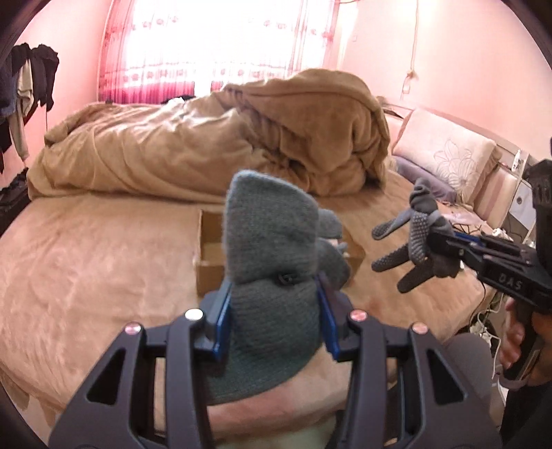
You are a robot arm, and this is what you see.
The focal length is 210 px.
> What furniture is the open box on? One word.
Bed
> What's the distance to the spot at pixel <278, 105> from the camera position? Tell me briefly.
It's roughly 42.8 cm from the lens.
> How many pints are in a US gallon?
There are 8 US pints in one US gallon.
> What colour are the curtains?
Pink and white
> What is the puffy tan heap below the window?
It is a thick, bunched-up blanket.
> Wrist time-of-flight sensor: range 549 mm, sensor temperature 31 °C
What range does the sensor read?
549 mm
